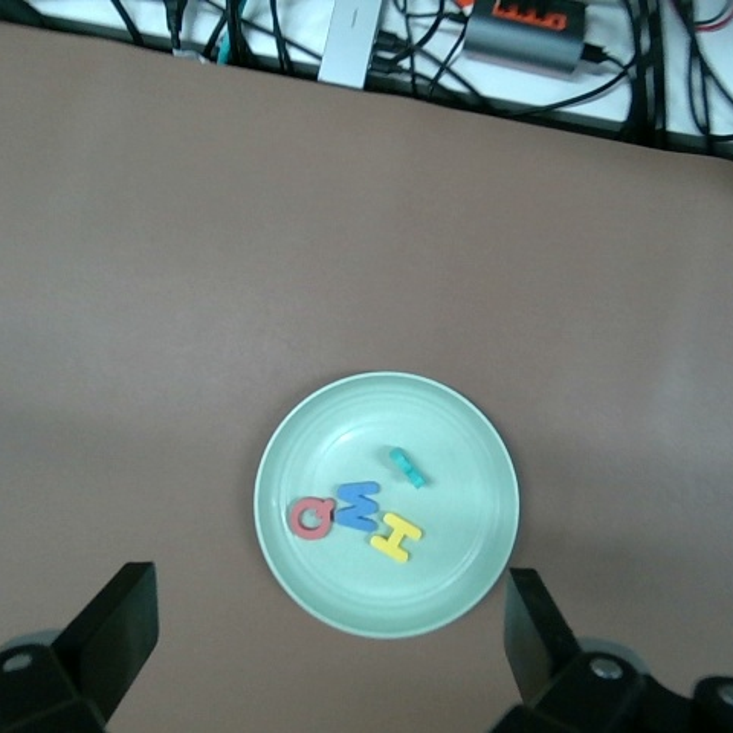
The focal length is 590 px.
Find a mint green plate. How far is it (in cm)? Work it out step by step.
Position in the image: (336, 439)
Opposite edges: (387, 373), (387, 637)
Size in the image = 637 - 373 = 264 px
True size ≈ 19.9 cm
Depth = focal length × true size / size in the image = 590 × 19.9 / 264 = 44.5 cm
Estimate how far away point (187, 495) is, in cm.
47.7
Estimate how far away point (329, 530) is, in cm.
46.6
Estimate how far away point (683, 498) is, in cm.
46.7
